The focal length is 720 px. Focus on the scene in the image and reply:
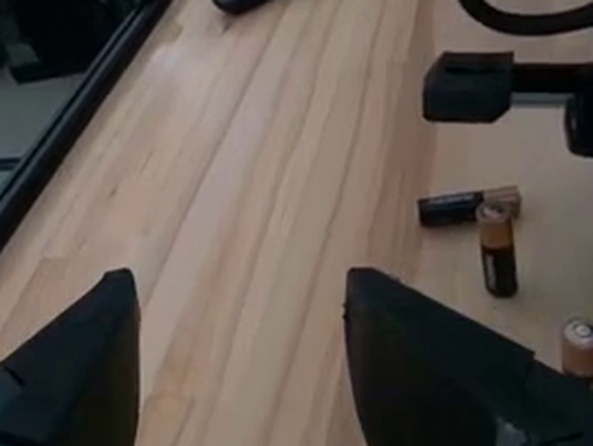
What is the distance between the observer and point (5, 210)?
47.4 centimetres

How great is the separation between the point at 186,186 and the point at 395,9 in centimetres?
22.9

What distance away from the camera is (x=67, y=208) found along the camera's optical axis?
48.4 cm

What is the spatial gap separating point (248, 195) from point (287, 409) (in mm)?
157

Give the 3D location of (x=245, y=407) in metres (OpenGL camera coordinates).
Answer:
(-0.024, -0.084, -0.333)

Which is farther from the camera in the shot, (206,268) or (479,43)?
(479,43)

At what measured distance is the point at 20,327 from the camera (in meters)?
0.405

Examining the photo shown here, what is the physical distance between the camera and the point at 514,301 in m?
0.346

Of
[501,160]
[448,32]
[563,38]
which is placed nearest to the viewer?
[501,160]

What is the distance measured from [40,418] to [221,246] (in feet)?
1.170

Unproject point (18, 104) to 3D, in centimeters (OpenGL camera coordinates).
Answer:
(-102.4, 43.5, -249.5)

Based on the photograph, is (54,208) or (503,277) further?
(54,208)

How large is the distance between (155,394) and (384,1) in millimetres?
381

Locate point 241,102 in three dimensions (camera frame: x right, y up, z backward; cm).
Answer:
(-4.2, 8.9, -52.8)

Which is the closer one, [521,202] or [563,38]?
[521,202]

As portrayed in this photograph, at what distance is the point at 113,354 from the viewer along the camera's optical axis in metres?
0.079

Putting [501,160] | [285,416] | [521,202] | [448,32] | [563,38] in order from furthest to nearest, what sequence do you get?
[448,32] > [563,38] > [501,160] > [521,202] > [285,416]

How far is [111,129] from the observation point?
54.9cm

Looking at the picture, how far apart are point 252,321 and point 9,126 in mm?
2267

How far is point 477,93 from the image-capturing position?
298mm

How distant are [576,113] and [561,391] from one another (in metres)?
0.248

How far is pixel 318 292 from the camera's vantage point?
37.5cm

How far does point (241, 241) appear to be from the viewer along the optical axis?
0.417 meters
